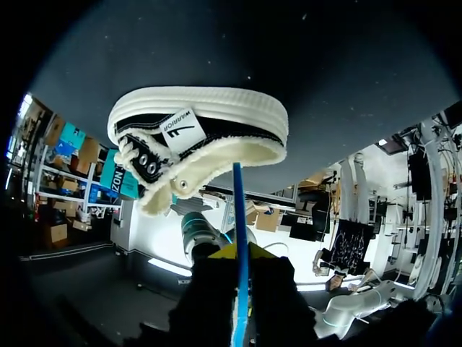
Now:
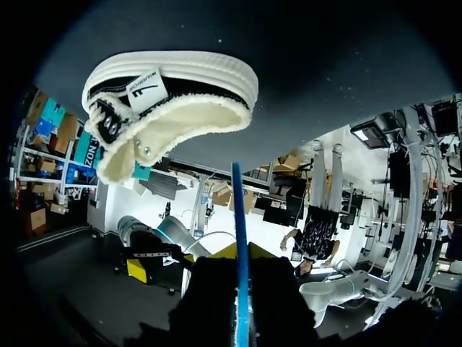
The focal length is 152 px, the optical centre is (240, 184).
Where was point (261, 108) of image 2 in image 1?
[290, 137]
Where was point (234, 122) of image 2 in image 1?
[269, 157]
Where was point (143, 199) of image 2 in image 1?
[168, 220]
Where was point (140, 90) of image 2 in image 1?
[176, 131]
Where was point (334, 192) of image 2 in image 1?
[361, 203]
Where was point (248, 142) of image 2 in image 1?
[277, 167]
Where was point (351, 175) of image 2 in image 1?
[374, 183]
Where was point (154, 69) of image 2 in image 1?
[186, 108]
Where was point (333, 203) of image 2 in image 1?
[361, 215]
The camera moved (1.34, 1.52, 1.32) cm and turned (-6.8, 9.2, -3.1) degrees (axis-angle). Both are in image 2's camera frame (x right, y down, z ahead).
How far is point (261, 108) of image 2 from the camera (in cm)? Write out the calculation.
In image 1: (290, 137)
Lens distortion: too large to triangulate
Depth ≈ 17.6 cm
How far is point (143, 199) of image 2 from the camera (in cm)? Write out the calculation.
In image 1: (168, 220)
Lens distortion: too large to triangulate
Depth ≈ 316.8 cm
